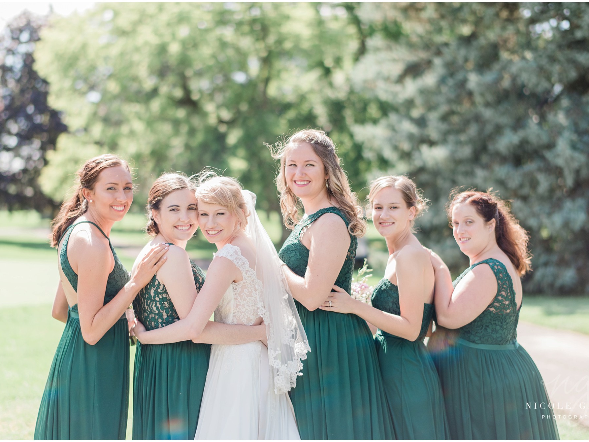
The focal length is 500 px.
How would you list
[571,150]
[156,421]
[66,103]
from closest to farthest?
[156,421]
[571,150]
[66,103]

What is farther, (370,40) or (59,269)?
(370,40)

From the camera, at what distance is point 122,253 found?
1120 inches

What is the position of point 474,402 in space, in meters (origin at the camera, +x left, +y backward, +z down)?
(-1.35, -3.75, 1.36)

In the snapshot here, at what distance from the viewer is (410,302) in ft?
11.6

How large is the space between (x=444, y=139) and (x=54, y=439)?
1585cm

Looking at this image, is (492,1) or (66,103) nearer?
(492,1)

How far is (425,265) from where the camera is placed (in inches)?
142

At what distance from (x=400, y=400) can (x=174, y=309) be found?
1.73 metres

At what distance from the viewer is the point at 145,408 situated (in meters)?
3.52

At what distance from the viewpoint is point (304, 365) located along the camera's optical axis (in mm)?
3508

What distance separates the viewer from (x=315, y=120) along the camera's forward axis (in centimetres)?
2379

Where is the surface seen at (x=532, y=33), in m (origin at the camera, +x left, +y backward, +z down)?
(-7.66, -16.14, -6.05)

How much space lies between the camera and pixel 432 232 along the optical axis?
17412 millimetres

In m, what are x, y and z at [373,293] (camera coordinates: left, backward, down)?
(-0.61, -3.87, 0.56)

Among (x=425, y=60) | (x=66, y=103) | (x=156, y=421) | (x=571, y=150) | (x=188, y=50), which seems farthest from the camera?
(x=66, y=103)

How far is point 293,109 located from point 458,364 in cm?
2135

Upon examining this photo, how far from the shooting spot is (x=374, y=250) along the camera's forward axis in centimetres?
1910

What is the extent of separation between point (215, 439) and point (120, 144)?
23533 millimetres

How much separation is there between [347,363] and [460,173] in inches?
575

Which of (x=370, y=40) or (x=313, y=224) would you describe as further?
(x=370, y=40)

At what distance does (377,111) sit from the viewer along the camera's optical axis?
23515 mm

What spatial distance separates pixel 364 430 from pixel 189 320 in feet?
4.72
